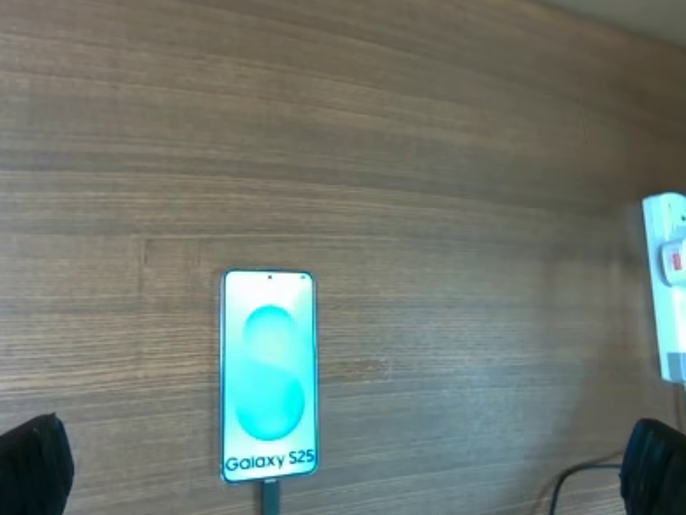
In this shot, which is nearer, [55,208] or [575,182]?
[55,208]

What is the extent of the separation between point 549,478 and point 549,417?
0.176 ft

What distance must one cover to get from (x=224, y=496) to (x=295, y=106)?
0.965 feet

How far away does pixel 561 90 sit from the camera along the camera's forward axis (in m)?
0.602

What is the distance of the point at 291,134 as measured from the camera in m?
0.454

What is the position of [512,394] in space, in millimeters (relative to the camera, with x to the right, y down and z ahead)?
(151, 122, 509)

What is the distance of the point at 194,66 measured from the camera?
16.82 inches

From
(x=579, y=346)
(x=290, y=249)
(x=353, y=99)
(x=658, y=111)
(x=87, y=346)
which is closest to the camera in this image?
(x=87, y=346)

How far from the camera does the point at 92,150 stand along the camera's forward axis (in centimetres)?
38.7

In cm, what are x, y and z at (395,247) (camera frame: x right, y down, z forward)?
(4.4, -0.8, 48.0)

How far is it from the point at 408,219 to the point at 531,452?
23.6cm

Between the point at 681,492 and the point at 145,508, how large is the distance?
0.360 metres

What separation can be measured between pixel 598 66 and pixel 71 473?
2.241 feet

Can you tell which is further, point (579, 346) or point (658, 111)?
point (658, 111)

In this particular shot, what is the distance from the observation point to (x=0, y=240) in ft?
1.167

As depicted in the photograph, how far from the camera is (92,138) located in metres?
0.388

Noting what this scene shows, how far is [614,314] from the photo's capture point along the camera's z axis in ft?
1.913

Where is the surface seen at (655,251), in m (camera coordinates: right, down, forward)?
(0.339, -0.007, 0.612)

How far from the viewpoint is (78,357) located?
0.365 meters

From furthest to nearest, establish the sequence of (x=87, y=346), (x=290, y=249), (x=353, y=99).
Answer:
(x=353, y=99) > (x=290, y=249) > (x=87, y=346)

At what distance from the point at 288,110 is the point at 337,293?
0.151 m

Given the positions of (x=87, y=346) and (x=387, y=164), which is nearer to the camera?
(x=87, y=346)

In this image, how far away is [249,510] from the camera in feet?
1.299
